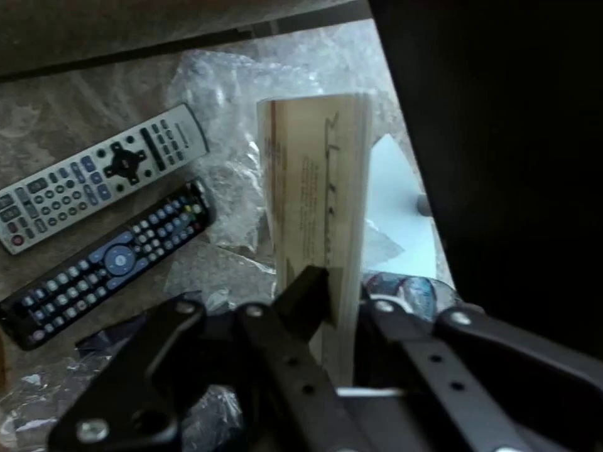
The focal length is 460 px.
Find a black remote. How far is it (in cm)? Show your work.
Pixel: (40, 309)
Edge pixels: (6, 332), (209, 199)
Apparent size = √((209 − 6)² + (332 − 199)²) = 243 px
True size ≈ 20.1 cm
Depth = focal length × true size / apparent size = 460 × 20.1 / 243 = 38.0 cm
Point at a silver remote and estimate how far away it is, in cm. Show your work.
Pixel: (63, 193)
Edge pixels: (82, 151), (108, 204)
Apparent size = √((108 − 82)² + (204 − 151)²) = 59 px
True size ≈ 4.9 cm
Depth = focal length × true size / apparent size = 460 × 4.9 / 59 = 38.2 cm
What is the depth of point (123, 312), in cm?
41.8
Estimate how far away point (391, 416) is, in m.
0.088
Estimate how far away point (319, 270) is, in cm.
15.1
